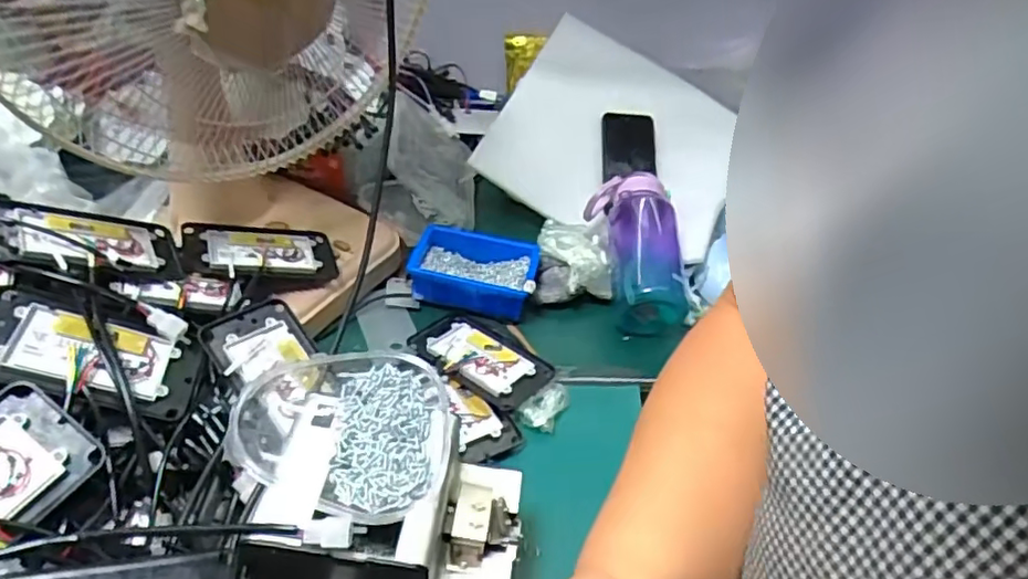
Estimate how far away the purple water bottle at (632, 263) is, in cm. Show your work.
Edge pixels: (613, 177), (664, 331)
Actual size ≈ 20.0 cm
Apparent size = √((664 − 613)² + (331 − 177)²) = 162 px
Focal length ≈ 650 px
Distance = focal length × actual size / apparent size = 650 × 20.0 / 162 = 80.2 cm
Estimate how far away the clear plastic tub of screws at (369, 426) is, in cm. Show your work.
Edge pixels: (226, 433), (452, 433)
Actual size ≈ 16.3 cm
Apparent size = 452 − 226 = 226 px
Distance = focal length × actual size / apparent size = 650 × 16.3 / 226 = 46.9 cm
